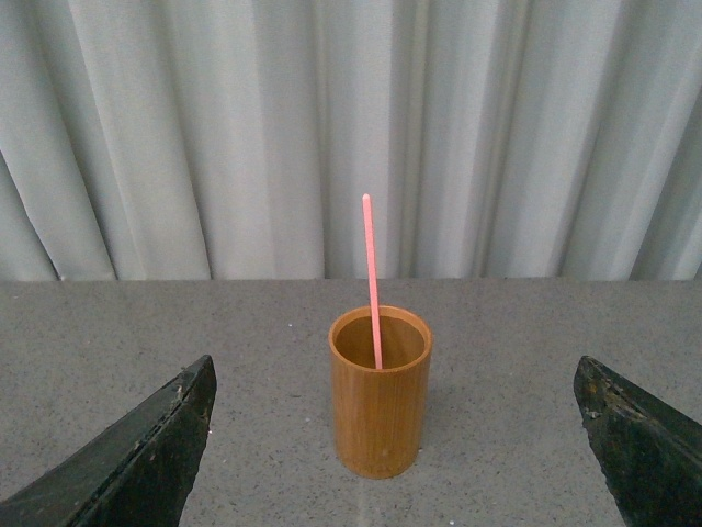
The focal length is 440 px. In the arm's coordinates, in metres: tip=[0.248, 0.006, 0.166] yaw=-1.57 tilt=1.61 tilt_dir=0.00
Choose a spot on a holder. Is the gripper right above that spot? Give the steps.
Holder: pixel (378, 395)
Where the gripper would land: below the picture
Gap right in the picture ≈ 0.008 m
Gap up in the picture ≈ 0.170 m
Picture right, in the arm's axes = (cos(yaw), sin(yaw)) = (cos(-1.57), sin(-1.57)) = (0.001, -1.000)
Picture up, in the arm's axes = (-sin(yaw), cos(yaw)) = (1.000, 0.001)
Move = gap right · picture right + gap up · picture up = 0.008 · (0.001, -1.000) + 0.170 · (1.000, 0.001) = (0.170, -0.008) m
Target = tip + move = (0.248, 0.006) + (0.170, -0.008) = (0.418, -0.002) m
Length of the move = √(0.170² + (-0.008)²) = 0.170 m
Lined up (within 0.02 m)? 0.170 ≥ 0.02, so no
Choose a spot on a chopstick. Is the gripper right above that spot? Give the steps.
Chopstick: pixel (372, 276)
Where the gripper would land: below the picture
Gap right in the picture ≈ 0.006 m
Gap up in the picture ≈ 0.252 m
Picture right, in the arm's axes = (cos(yaw), sin(yaw)) = (cos(-1.57), sin(-1.57)) = (0.001, -1.000)
Picture up, in the arm's axes = (-sin(yaw), cos(yaw)) = (1.000, 0.001)
Move = gap right · picture right + gap up · picture up = 0.006 · (0.001, -1.000) + 0.252 · (1.000, 0.001) = (0.252, -0.006) m
Target = tip + move = (0.248, 0.006) + (0.252, -0.006) = (0.500, 0.000) m
Length of the move = √(0.252² + (-0.006)²) = 0.252 m
Lined up (within 0.02 m)? 0.252 ≥ 0.02, so no
